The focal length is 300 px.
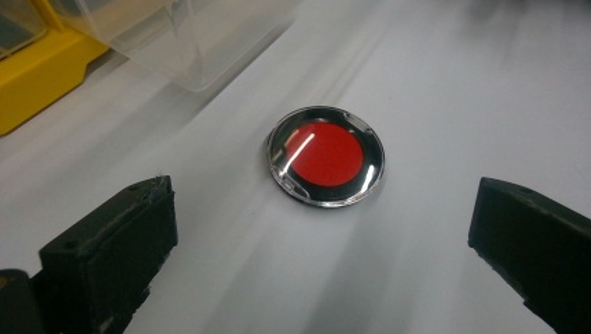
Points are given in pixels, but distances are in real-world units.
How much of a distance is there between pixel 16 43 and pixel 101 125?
0.06m

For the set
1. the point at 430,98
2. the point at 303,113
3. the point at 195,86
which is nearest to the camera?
the point at 195,86

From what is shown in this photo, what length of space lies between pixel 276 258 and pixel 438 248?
78 mm

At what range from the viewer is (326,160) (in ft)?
0.52

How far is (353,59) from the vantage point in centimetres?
21.9

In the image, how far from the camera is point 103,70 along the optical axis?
7.56 inches

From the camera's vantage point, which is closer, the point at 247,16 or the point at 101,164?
the point at 101,164

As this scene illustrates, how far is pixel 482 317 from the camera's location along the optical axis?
131mm

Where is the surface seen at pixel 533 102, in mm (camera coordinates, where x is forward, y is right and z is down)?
(208, 165, -45)

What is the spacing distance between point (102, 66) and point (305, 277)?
0.18m

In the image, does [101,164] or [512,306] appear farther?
[101,164]

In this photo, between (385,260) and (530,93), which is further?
(530,93)

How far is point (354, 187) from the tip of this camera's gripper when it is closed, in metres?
0.04

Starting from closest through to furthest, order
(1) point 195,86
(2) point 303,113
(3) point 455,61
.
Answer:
(1) point 195,86, (2) point 303,113, (3) point 455,61

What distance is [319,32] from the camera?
23.3 centimetres

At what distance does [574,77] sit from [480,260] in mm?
186

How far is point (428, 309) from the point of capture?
13.1 cm

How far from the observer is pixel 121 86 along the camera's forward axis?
7.32 inches

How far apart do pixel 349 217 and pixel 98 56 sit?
0.19m

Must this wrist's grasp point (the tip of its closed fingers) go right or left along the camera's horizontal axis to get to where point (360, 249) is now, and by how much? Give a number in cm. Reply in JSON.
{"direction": "right", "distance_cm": 2.1}

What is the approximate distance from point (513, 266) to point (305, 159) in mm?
102

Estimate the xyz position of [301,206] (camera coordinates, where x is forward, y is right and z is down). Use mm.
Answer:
(152, 3, 20)

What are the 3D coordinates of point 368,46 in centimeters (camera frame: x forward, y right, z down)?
(22.8, 5.5, -9.1)

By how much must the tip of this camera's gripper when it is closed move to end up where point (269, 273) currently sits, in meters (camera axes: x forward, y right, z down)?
(0.020, -0.021, 0.040)

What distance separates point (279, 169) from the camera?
15.4 centimetres

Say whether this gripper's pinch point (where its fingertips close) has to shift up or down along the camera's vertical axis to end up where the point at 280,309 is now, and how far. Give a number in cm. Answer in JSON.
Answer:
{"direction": "down", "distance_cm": 5.2}

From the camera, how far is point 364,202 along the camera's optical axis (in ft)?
0.51
